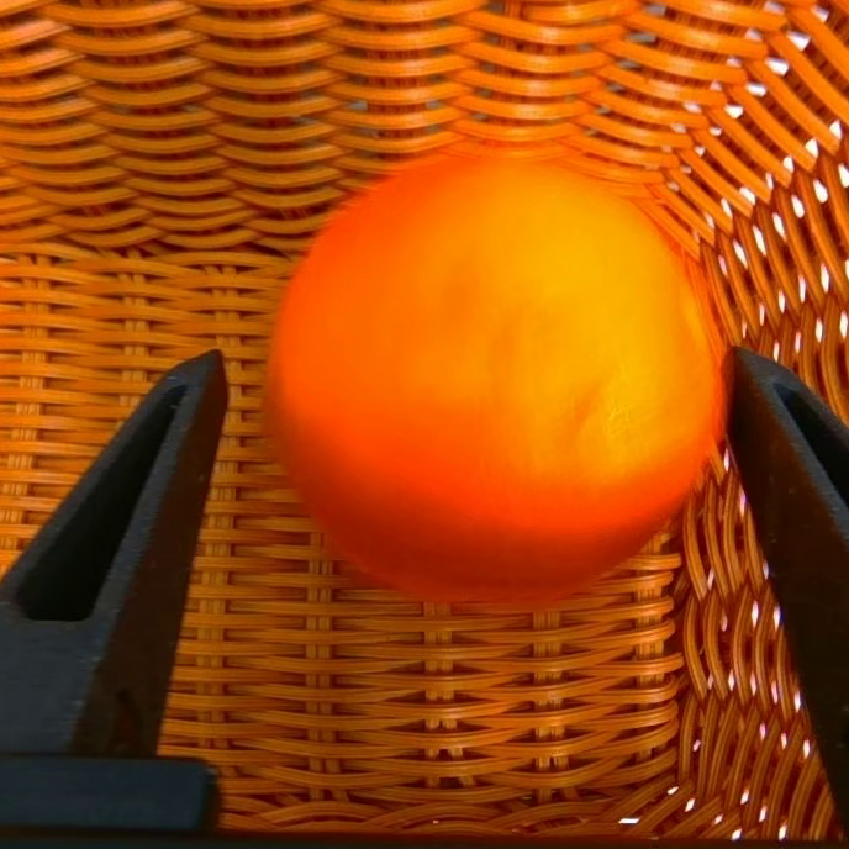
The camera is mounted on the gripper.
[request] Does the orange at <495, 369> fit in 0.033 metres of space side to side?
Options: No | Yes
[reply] No
